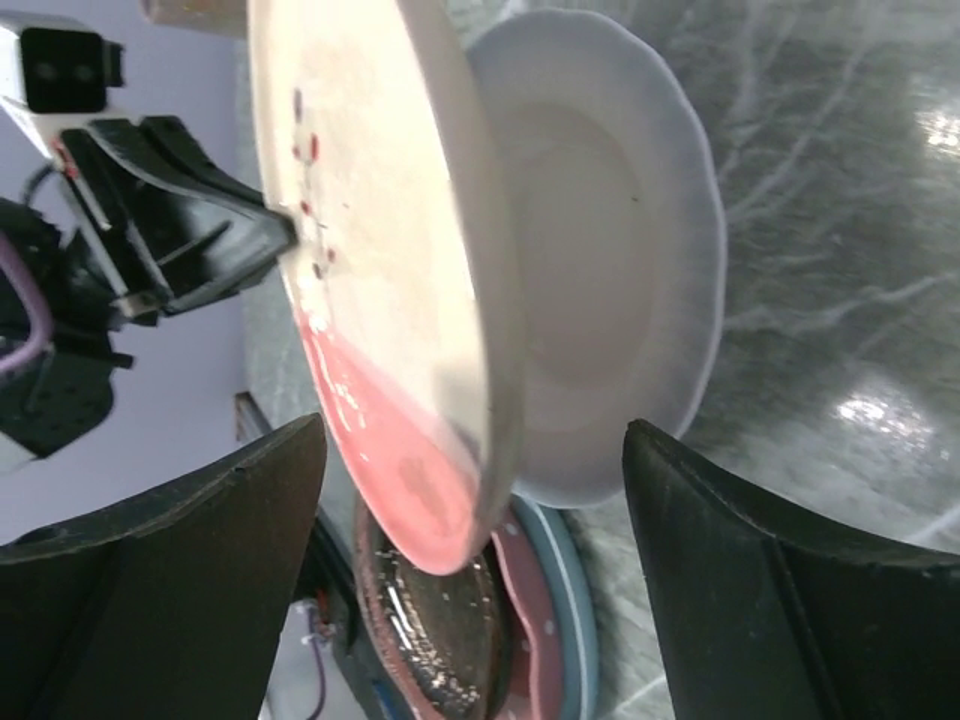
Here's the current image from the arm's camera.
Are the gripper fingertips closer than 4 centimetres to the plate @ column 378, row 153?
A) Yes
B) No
B
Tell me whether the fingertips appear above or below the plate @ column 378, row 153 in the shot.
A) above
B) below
B
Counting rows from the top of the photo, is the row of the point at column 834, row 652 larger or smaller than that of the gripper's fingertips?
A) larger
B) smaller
A
